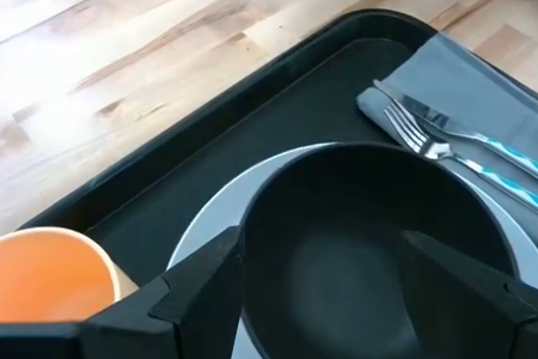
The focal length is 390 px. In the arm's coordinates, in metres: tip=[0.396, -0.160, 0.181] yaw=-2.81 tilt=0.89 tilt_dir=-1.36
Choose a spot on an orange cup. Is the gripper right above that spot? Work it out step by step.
Orange cup: pixel (42, 275)
Going straight down, the gripper lands at: (272, 321)
Error right in the image: about -0.129 m
Error up in the image: about 0.020 m
Image right, in the arm's axes = (cos(yaw), sin(yaw)) = (cos(-2.81), sin(-2.81)) = (-0.946, -0.326)
Image up, in the arm's axes = (-sin(yaw), cos(yaw)) = (0.326, -0.946)
Move = error right * image right + error up * image up = -0.129 * (-0.946, -0.326) + 0.020 * (0.326, -0.946) = (0.129, 0.023) m
New position = tip + move = (0.396, -0.160) + (0.129, 0.023) = (0.525, -0.137) m
Distance to move = sqrt(0.129^2 + 0.023^2) = 0.131 m
Lined up (within 0.02 m)? 0.131 >= 0.02, so no
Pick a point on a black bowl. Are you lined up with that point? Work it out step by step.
Black bowl: pixel (359, 192)
Going straight down, the gripper lands at: (272, 321)
Error right in the image: about 0.060 m
Error up in the image: about 0.089 m
Image right, in the arm's axes = (cos(yaw), sin(yaw)) = (cos(-2.81), sin(-2.81)) = (-0.946, -0.326)
Image up, in the arm's axes = (-sin(yaw), cos(yaw)) = (0.326, -0.946)
Move = error right * image right + error up * image up = 0.060 * (-0.946, -0.326) + 0.089 * (0.326, -0.946) = (-0.028, -0.104) m
New position = tip + move = (0.396, -0.160) + (-0.028, -0.104) = (0.368, -0.264) m
Distance to move = sqrt((-0.028)^2 + (-0.104)^2) = 0.108 m
Lined up (within 0.02 m)? 0.108 >= 0.02, so no
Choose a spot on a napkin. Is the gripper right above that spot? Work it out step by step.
Napkin: pixel (444, 77)
Going straight down, the gripper lands at: (272, 321)
Error right in the image: about 0.167 m
Error up in the image: about 0.236 m
Image right, in the arm's axes = (cos(yaw), sin(yaw)) = (cos(-2.81), sin(-2.81)) = (-0.946, -0.326)
Image up, in the arm's axes = (-sin(yaw), cos(yaw)) = (0.326, -0.946)
Move = error right * image right + error up * image up = 0.167 * (-0.946, -0.326) + 0.236 * (0.326, -0.946) = (-0.081, -0.278) m
New position = tip + move = (0.396, -0.160) + (-0.081, -0.278) = (0.315, -0.438) m
Distance to move = sqrt((-0.081)^2 + (-0.278)^2) = 0.290 m
Lined up (within 0.02 m)? 0.290 >= 0.02, so no
